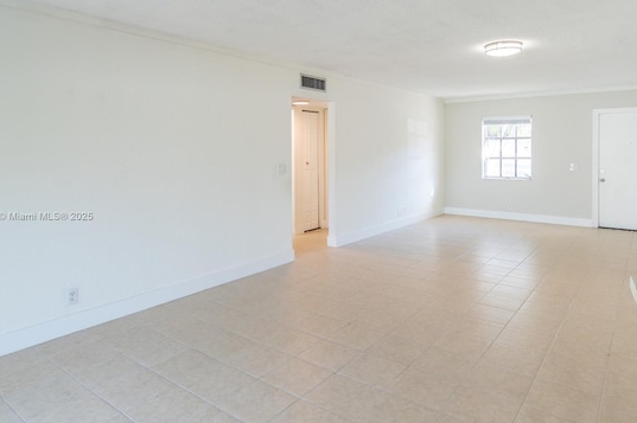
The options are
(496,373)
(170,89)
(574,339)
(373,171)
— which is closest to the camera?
(496,373)

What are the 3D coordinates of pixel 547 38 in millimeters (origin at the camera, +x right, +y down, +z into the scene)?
(2195, -1659, 4309)

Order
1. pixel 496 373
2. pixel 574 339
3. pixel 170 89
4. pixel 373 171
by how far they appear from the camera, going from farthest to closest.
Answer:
pixel 373 171 → pixel 170 89 → pixel 574 339 → pixel 496 373

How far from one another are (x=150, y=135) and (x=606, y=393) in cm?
384

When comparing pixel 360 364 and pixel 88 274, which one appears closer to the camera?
pixel 360 364

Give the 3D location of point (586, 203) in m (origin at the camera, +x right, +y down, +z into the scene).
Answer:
(4.84, -0.15, 8.08)

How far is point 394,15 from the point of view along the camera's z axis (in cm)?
356

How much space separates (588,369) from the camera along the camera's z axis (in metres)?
2.83

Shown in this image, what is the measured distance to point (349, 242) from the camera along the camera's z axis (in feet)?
22.2

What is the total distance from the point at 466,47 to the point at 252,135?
245 centimetres

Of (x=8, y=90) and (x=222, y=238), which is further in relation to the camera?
(x=222, y=238)

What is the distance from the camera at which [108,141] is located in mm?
3682

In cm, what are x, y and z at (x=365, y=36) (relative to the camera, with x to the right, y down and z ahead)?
(44, -163, 418)

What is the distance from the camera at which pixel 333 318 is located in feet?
12.4

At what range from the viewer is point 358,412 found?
2373mm

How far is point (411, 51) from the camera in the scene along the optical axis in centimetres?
483

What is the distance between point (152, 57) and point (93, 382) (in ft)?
8.87

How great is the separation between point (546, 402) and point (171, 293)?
3.22 m

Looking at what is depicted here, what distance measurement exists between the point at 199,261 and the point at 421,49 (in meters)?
3.17

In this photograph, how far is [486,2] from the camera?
328 centimetres

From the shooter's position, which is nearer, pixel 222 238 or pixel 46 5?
pixel 46 5

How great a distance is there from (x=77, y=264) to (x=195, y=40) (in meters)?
2.28

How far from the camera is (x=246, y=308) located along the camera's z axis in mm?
4004
